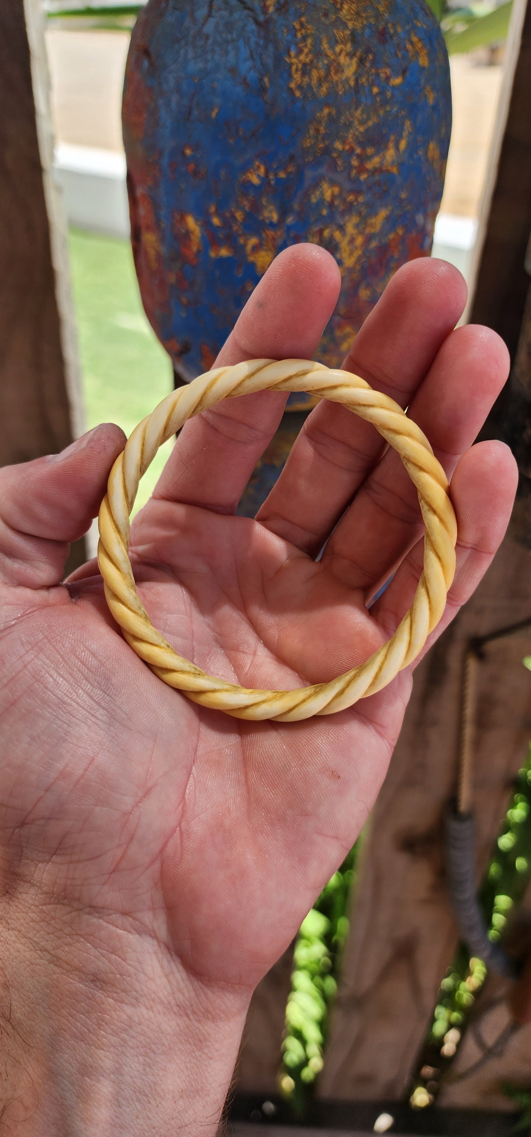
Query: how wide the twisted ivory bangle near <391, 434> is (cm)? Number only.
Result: 8.2
